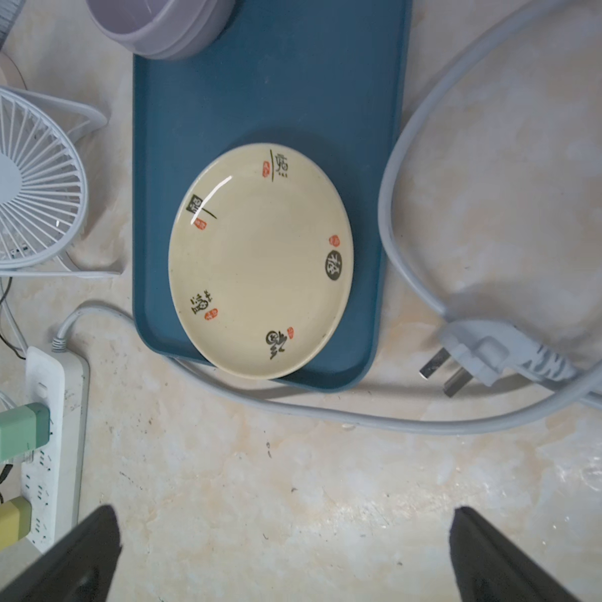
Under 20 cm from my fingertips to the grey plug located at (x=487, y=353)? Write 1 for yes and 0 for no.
1
